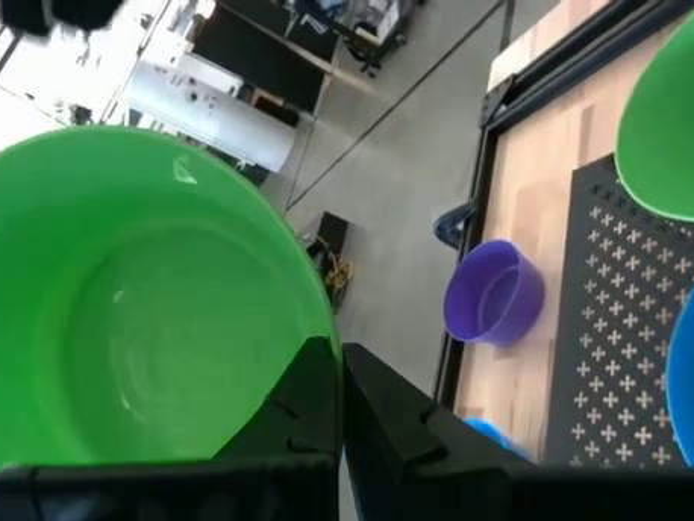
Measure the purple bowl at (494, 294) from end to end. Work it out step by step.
Real size ≈ 11.0 cm
Edge pixels: (474, 341), (516, 250)
Size in the image = √((516 - 474)² + (341 - 250)²) = 100 px
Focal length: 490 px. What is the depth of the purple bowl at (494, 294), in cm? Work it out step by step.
Distance from the camera = focal length · real size / size in the image = 490 · 11.0 / 100 = 53.9 cm
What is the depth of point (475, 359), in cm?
56.4
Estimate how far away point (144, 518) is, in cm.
3.6
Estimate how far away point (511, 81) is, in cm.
68.8
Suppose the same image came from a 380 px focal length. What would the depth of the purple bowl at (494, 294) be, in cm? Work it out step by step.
Distance from the camera = focal length · real size / size in the image = 380 · 11.0 / 100 = 41.8 cm
